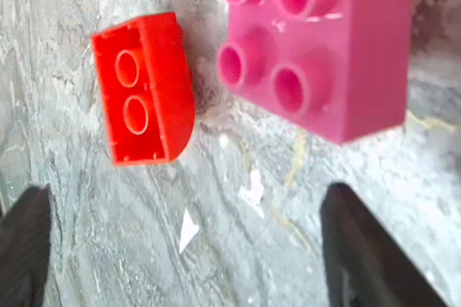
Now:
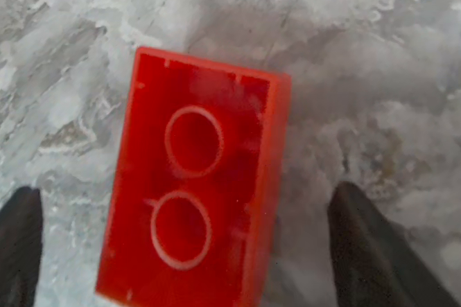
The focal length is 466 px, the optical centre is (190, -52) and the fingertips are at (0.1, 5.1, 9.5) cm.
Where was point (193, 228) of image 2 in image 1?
[140, 113]
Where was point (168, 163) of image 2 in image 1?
[120, 82]
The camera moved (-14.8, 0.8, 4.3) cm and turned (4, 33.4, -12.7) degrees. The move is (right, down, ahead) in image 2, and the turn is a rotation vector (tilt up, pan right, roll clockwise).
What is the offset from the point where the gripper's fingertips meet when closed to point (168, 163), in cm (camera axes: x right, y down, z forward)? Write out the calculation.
Same point in image 1: (120, 82)
Lens distortion: small
With the camera's turn undone = (120, 82) rotated by (-4, -33.4, 12.7) degrees = (-285, 110)
Shift in x = -285 - 168 = -453 px
Pixels from centre = -285 - 190 = -475 px
Depth = (focal length × move right - pixels from centre × move ahead) / shift = (466 × (-14.8) - (-475) × 4.3) / (-453) = (-6896.8 - (-2042.5)) / (-453) = -4854.3 / (-453) = 10.7 cm
Right of the camera ≈ -0.5 cm
Down from the camera ≈ 4.6 cm
Offset = (right, down, depth) - fingertips = (-0.5, 4.6, 10.7) - (0.1, 5.1, 9.5) = (-0.6, -0.5, 1.2) cm
Is that point where the fingertips would close? maybe
